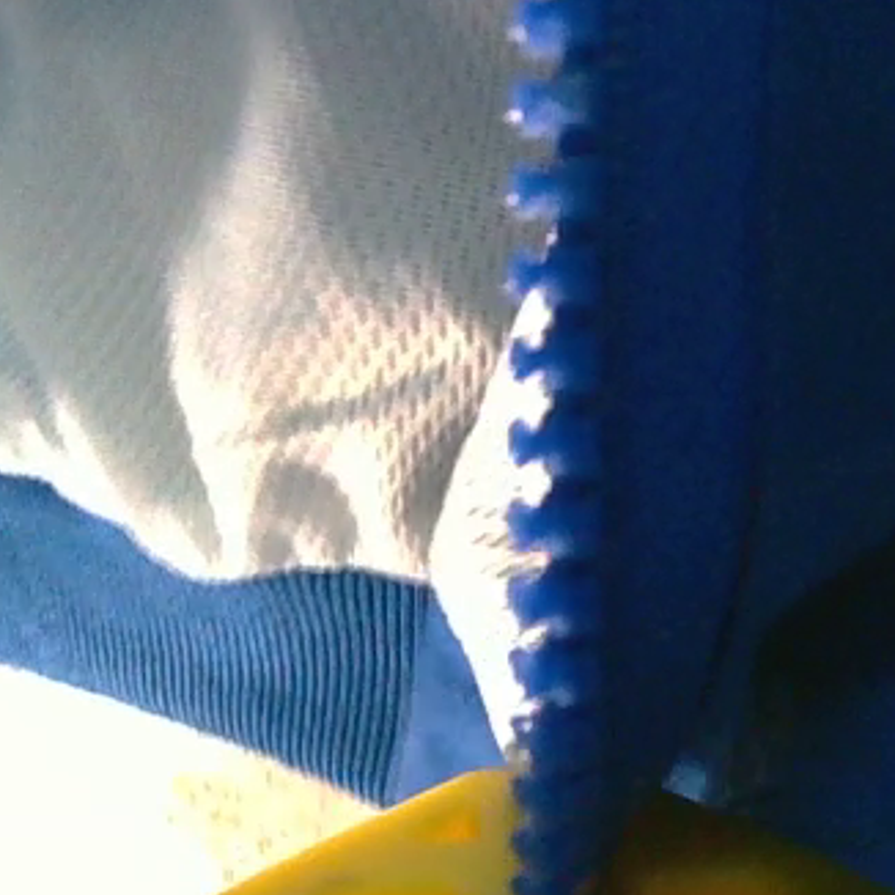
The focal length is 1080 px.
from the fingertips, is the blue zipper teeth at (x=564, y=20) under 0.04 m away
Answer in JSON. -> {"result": false}
